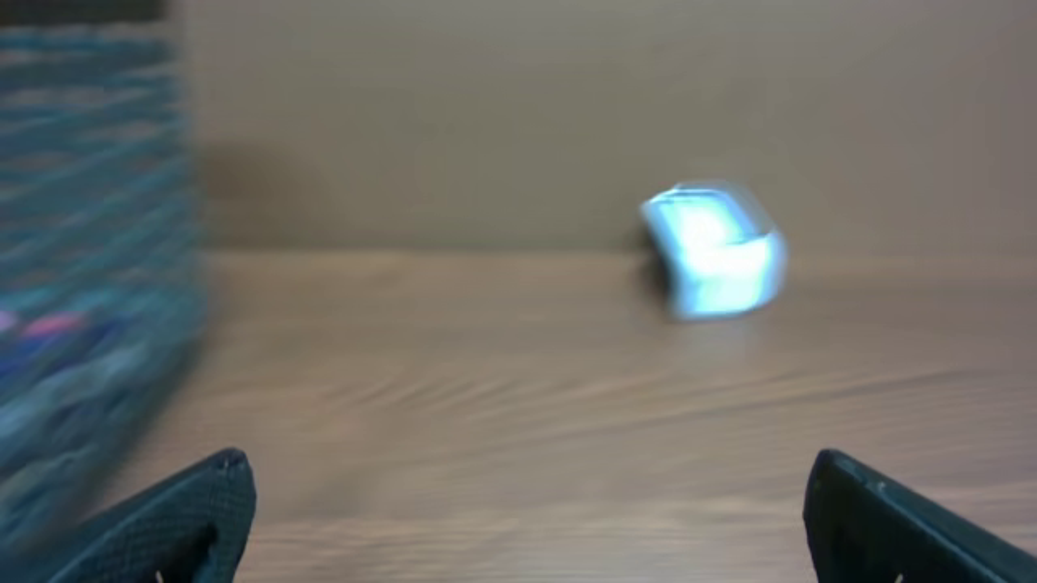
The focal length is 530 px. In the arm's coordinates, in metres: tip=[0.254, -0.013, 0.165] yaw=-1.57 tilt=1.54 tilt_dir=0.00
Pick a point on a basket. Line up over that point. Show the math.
Basket: at (102, 298)
Where the gripper would land: below the image
Offset right in the image ≈ -0.217 m
Offset up in the image ≈ 0.172 m
Image right, in the arm's axes = (cos(yaw), sin(yaw)) = (cos(-1.57), sin(-1.57)) = (0.001, -1.000)
Image up, in the arm's axes = (-sin(yaw), cos(yaw)) = (1.000, 0.001)
Move = offset right × image right + offset up × image up = -0.217 × (0.001, -1.000) + 0.172 × (1.000, 0.001) = (0.172, 0.217) m
Target = tip + move = (0.254, -0.013) + (0.172, 0.217) = (0.426, 0.204) m
Length of the move = √(0.172² + 0.217²) = 0.277 m
Lined up before moving (within 0.02 m)? 0.277 ≥ 0.02, so no
